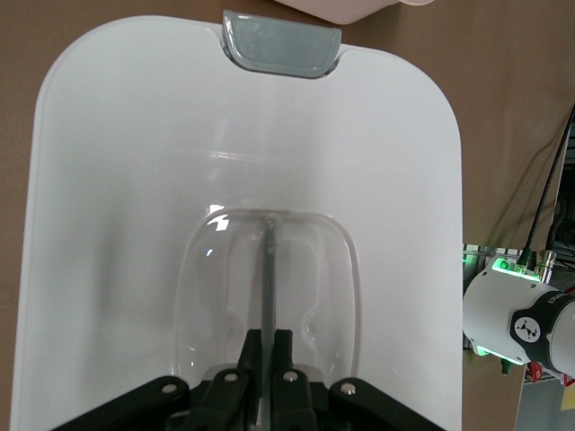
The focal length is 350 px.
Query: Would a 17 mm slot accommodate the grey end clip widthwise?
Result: nope
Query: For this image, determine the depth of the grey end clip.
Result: The grey end clip lies at roughly 187 mm from the camera.
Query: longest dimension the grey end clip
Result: The maximum extent of the grey end clip is roughly 62 mm.
